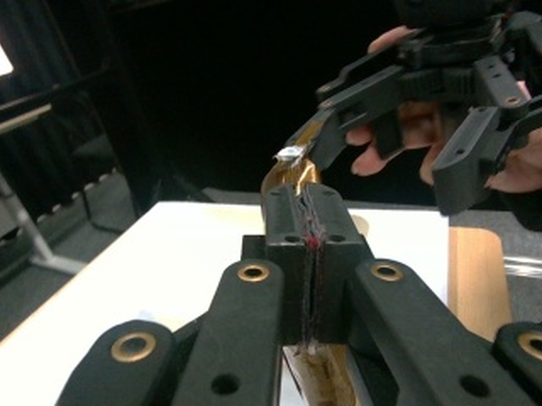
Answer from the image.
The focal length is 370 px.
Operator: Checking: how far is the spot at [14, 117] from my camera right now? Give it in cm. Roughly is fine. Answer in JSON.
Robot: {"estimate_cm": 113}
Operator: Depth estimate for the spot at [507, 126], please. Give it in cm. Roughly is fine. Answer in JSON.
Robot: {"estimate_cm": 15}
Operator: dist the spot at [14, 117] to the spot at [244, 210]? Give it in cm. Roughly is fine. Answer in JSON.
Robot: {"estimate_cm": 95}
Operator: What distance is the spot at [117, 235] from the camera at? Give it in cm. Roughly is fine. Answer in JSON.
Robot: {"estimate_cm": 198}
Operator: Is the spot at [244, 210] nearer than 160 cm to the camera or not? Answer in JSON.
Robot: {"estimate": true}
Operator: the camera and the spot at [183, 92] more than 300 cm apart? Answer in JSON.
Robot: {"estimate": false}
